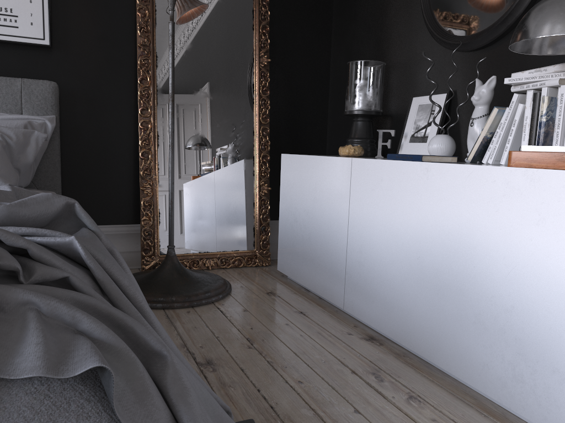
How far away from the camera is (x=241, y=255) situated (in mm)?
3748

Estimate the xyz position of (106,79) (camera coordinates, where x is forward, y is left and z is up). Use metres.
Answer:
(3.39, 1.22, 0.98)

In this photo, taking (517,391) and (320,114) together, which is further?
(320,114)

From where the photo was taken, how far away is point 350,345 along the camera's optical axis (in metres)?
2.34

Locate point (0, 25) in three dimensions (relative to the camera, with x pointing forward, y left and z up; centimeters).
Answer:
(305, 176, 123)

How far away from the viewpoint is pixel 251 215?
12.4ft

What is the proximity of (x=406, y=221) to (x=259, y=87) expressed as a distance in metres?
1.97

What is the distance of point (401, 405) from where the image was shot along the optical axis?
5.89ft

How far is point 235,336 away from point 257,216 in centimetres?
152

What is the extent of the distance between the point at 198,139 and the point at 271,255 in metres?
1.14

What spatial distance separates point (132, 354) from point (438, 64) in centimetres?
255

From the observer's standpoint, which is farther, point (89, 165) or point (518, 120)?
point (89, 165)

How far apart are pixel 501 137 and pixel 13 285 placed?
190 centimetres

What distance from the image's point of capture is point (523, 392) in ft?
5.44

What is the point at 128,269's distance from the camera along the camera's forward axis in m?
1.48

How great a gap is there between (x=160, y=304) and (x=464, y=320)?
1627mm

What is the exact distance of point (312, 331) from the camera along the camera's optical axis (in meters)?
2.49

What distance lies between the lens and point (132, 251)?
361 cm

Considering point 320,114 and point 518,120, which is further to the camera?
point 320,114

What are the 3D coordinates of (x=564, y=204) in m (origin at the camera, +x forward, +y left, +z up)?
(1.50, -0.87, 0.05)

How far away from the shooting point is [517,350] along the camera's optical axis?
1676mm

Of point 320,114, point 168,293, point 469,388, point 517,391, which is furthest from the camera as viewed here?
point 320,114

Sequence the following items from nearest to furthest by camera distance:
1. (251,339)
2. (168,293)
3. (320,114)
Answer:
(251,339) → (168,293) → (320,114)
